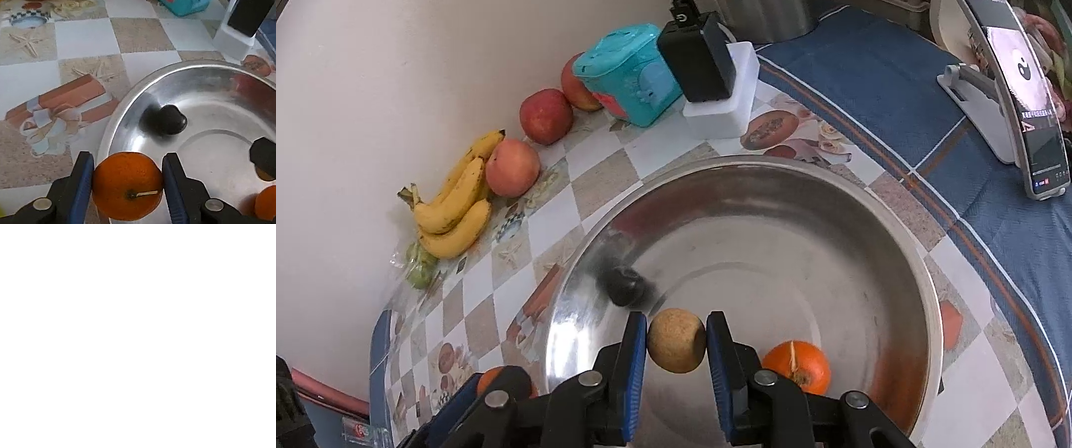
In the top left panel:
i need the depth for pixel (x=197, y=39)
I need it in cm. 30.0
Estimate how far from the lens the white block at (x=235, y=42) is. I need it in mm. 281
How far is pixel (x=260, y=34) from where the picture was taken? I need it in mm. 341
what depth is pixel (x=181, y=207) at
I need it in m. 0.086
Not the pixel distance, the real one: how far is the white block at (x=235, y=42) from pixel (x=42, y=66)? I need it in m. 0.228
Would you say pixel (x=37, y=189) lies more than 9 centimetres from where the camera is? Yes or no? Yes
